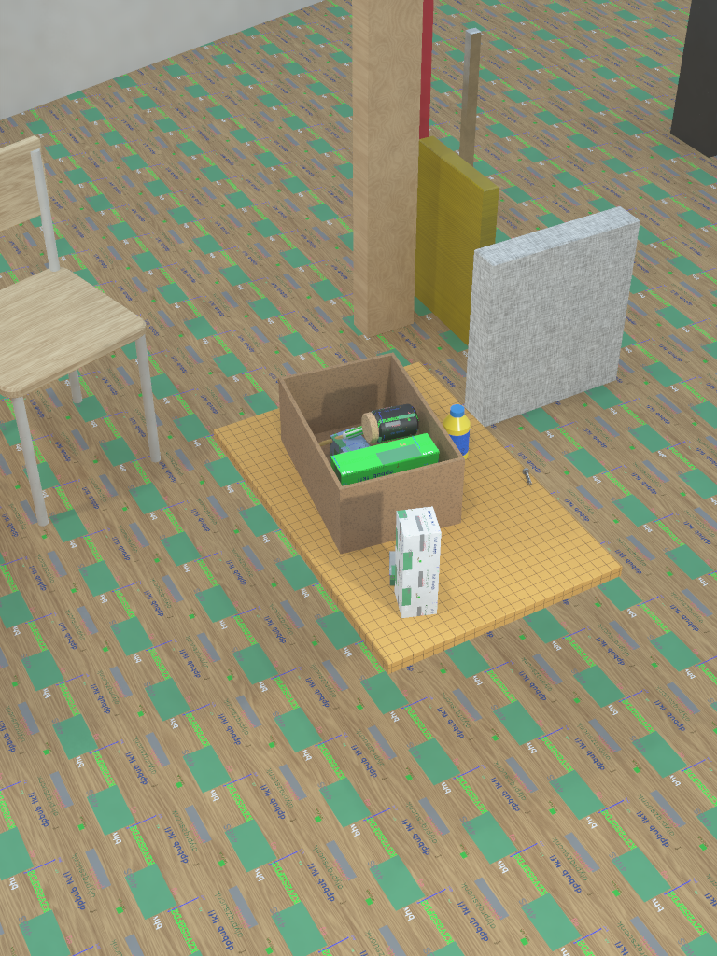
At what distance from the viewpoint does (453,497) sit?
269.7cm

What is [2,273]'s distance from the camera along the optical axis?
4.593 m

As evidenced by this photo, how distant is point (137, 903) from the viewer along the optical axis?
278.1 cm

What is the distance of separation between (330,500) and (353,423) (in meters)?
0.364

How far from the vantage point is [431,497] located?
2675 mm

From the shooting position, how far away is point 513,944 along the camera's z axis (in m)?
2.710

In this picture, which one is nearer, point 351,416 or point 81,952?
point 81,952

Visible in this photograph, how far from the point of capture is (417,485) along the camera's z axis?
8.667 feet

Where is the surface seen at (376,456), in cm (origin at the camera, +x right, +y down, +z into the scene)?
(3.6, -4.1, 267.8)

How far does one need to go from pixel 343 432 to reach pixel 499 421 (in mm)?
1211

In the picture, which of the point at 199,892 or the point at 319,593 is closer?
the point at 199,892

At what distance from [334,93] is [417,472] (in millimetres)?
3411

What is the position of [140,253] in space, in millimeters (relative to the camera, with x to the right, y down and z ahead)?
(-753, -776, 4686)

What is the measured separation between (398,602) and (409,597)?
6.1cm

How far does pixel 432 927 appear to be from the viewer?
2739 mm

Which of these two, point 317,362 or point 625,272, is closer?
point 625,272

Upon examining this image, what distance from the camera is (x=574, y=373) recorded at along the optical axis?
13.161 feet
